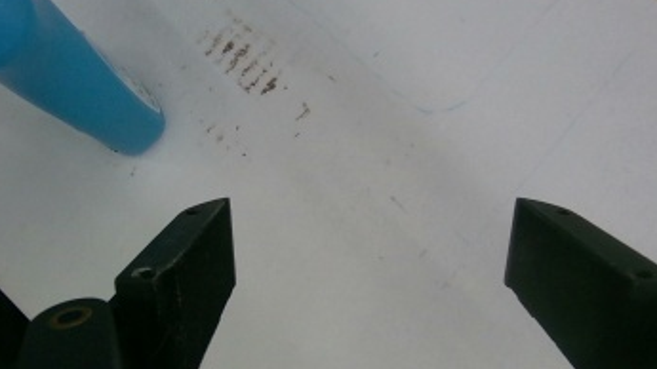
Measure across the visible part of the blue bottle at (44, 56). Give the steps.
Real size: about 4.1 cm
Edge pixels: (24, 96), (65, 17)
Size in pixels = sqrt((65 - 24)^2 + (96 - 17)^2) = 89 px
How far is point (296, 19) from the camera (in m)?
0.32
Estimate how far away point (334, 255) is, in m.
0.29
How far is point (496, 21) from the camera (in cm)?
32.0
